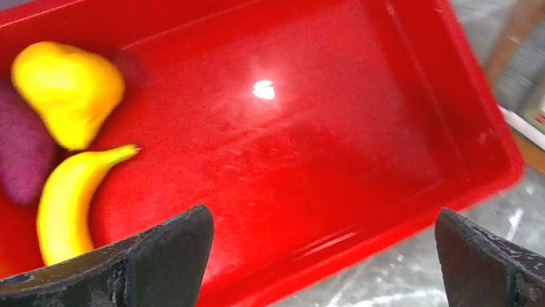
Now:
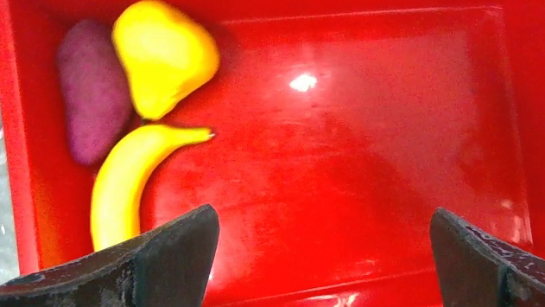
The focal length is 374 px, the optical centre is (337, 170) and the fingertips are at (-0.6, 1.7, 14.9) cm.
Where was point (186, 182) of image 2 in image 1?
[127, 195]
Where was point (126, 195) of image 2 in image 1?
[71, 220]
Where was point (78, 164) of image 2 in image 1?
[16, 205]
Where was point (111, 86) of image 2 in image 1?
[28, 129]
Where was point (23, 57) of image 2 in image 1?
out of view
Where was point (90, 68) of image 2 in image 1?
[3, 117]
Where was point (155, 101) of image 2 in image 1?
[74, 132]
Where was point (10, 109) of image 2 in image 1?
out of view
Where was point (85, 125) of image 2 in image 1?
[13, 169]
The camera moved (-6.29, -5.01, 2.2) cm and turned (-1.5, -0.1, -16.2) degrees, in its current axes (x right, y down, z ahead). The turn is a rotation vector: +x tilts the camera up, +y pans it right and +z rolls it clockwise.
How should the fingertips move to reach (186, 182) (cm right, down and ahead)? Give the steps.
In image 1: (127, 195)
Lens distortion: small
With the camera's turn undone = (127, 195) rotated by (1.5, 0.1, 16.2) degrees = (130, 126)
Parallax in x = 130 − 186 = -56 px
Pixels from centre = 130 − 337 = -207 px
Depth = (focal length × move right − pixels from centre × move ahead) ÷ parallax = (374 × (-6.29) − (-207) × 2.2) ÷ (-56) = (-2352.46 − (-455.4)) ÷ (-56) = -1897.06 ÷ (-56) = 33.9 cm
Right of the camera ≈ -13.8 cm
Down from the camera ≈ 1.2 cm
Offset = (right, down, depth) − fingertips = (-13.8, 1.2, 33.9) − (-0.6, 1.7, 14.9) = (-13.2, -0.5, 19.0) cm
Is that point where the fingertips would close? no
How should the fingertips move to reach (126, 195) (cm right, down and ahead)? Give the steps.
In image 1: (71, 220)
Lens distortion: small
With the camera's turn undone = (71, 220) rotated by (1.5, 0.1, 16.2) degrees = (70, 134)
Parallax in y = 134 − 195 = -61 px
Pixels from centre = 134 − 170 = -36 px
Depth = (focal length × move down − pixels from centre × move ahead) ÷ parallax = (374 × (-5.01) − (-36) × 2.2) ÷ (-61) = (-1873.74 − (-79.2)) ÷ (-61) = -1794.54 ÷ (-61) = 29.4 cm
Right of the camera ≈ -16.8 cm
Down from the camera ≈ 2.0 cm
Offset = (right, down, depth) − fingertips = (-16.8, 2.0, 29.4) − (-0.6, 1.7, 14.9) = (-16.2, 0.3, 14.5) cm
Is that point where the fingertips would close? no
